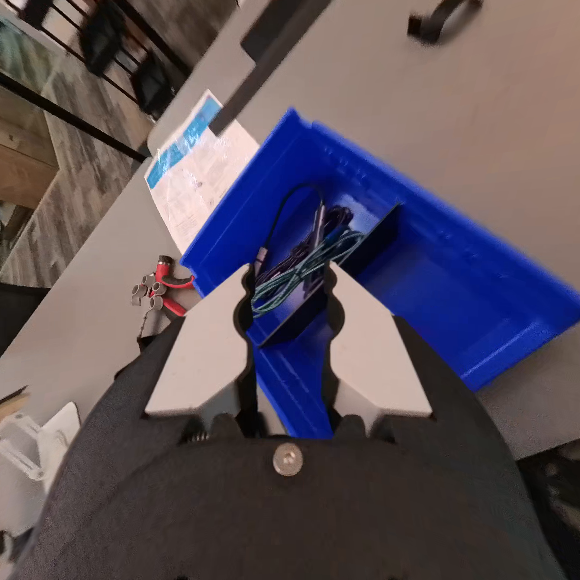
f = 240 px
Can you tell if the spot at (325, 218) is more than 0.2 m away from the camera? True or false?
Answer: True
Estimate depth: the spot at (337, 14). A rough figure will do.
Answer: About 0.35 m
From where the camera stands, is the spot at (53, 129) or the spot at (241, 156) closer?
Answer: The spot at (241, 156)
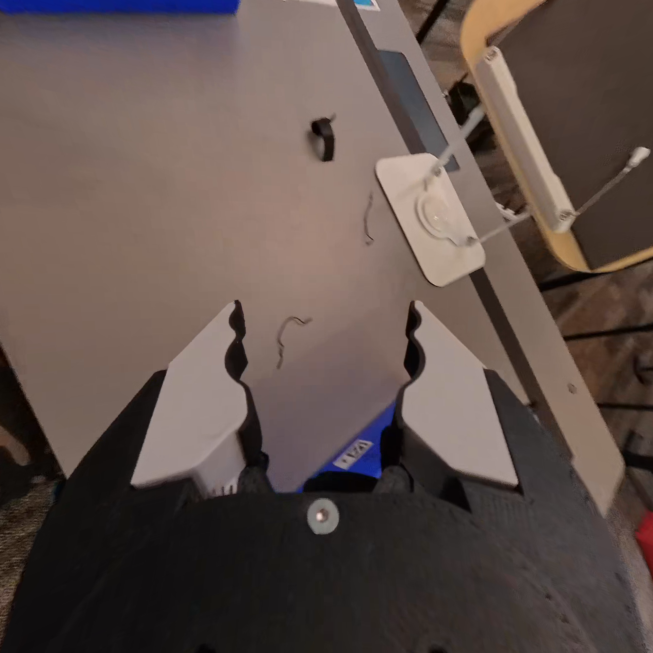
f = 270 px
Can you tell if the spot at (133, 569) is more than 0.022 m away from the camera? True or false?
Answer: True
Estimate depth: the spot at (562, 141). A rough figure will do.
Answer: About 0.30 m
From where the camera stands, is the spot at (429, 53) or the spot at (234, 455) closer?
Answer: The spot at (234, 455)
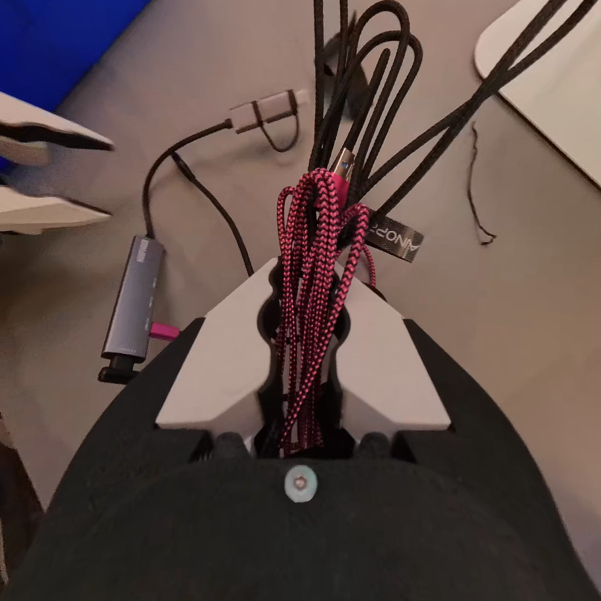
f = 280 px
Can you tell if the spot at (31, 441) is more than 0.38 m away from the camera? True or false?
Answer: False
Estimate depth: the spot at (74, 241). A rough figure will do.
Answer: About 0.25 m
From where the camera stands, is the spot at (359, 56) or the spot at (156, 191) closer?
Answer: The spot at (359, 56)
